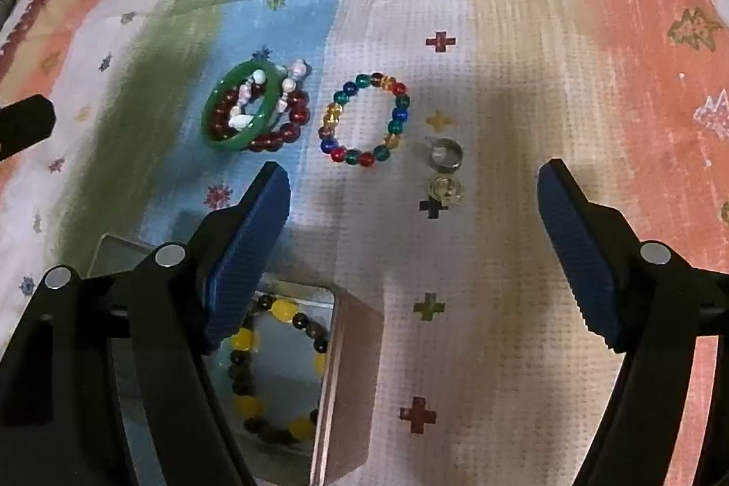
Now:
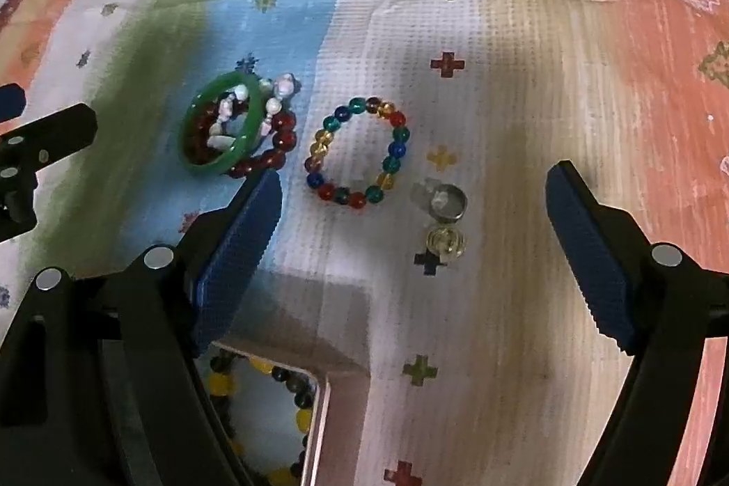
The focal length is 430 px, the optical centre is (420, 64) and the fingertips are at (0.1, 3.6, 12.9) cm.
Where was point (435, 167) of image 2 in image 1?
[433, 129]
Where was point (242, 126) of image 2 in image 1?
[260, 106]
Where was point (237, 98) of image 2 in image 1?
[256, 82]
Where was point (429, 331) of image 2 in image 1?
[435, 269]
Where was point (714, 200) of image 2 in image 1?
[689, 146]
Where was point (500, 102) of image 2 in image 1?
[488, 72]
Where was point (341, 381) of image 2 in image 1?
[355, 326]
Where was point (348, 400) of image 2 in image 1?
[362, 342]
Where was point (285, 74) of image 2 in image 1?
[297, 59]
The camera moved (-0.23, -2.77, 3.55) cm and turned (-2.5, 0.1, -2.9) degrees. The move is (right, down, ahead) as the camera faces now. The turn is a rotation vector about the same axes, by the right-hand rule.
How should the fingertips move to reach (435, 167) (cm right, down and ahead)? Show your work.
In image 1: (433, 129)
Lens distortion: small
With the camera's turn undone = (433, 129) rotated by (2.5, -0.1, 2.9) degrees = (429, 110)
Parallax in y = 110 - 167 = -57 px
Pixels from centre = 110 - 64 = 46 px
Depth = (focal length × move down - pixels from centre × move ahead) / parallax = (430 × (-2.77) - 46 × 3.55) / (-57) = (-1191.1 - 163.3) / (-57) = -1354.4 / (-57) = 23.8 cm
Right of the camera = (x - centre x) × depth / focal length = (435 - 420) × 23.8 / 430 = 0.8 cm
Down from the camera = (y - centre y) × depth / focal length = (167 - 64) × 23.8 / 430 = 5.7 cm
Offset = (right, down, depth) - fingertips = (0.8, 5.7, 23.8) - (0.1, 3.6, 12.9) = (0.7, 2.1, 10.9) cm
Between the fingers? no
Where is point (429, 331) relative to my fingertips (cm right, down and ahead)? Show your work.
In image 1: (435, 269)
Lens distortion: too large to triangulate
Estimated depth ≈ 17.6 cm
Right of the camera ≈ 0.4 cm
Down from the camera ≈ 12.7 cm
Offset = (right, down, depth) - fingertips = (0.4, 12.7, 17.6) - (0.1, 3.6, 12.9) = (0.3, 9.1, 4.7) cm
Between the fingers? no
